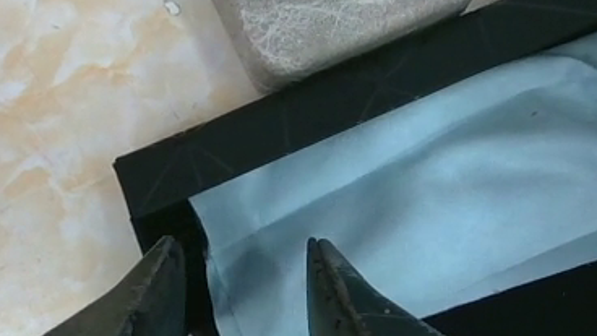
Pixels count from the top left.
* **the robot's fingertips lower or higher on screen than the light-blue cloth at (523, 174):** lower
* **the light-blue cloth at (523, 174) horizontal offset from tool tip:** right 3 inches
